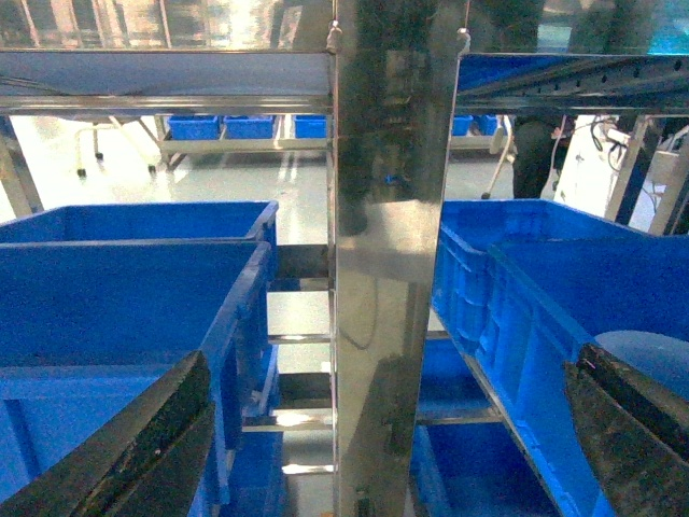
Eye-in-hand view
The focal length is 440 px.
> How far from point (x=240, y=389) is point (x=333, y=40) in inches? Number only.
15.3
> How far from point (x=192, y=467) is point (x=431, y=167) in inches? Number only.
4.4
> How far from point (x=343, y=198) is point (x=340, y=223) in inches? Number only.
0.4
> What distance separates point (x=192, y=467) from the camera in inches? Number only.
3.6
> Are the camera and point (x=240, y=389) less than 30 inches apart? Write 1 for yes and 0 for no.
1
